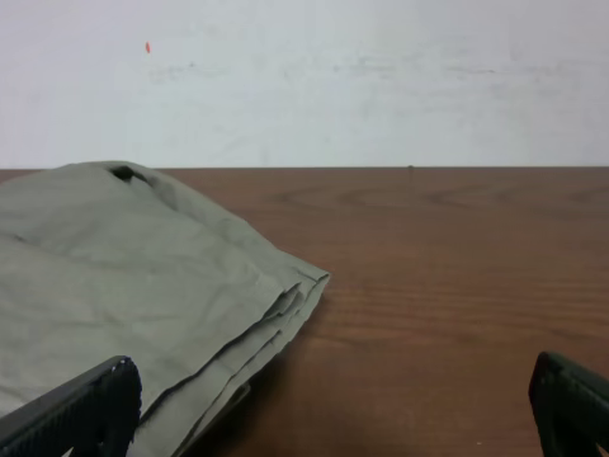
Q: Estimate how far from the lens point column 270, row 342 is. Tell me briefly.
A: Roughly 24.2 cm from the viewpoint.
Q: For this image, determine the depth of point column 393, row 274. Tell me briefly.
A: Somewhere near 39.1 cm.
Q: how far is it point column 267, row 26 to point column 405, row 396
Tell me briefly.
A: Straight line: 45.6 cm.
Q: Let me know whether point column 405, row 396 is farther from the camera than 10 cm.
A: Yes
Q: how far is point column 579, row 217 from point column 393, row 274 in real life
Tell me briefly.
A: Best guess: 26.9 cm.
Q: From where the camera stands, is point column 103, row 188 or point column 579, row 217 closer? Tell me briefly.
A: Point column 103, row 188.
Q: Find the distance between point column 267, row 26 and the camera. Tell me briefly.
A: Around 51.8 cm.
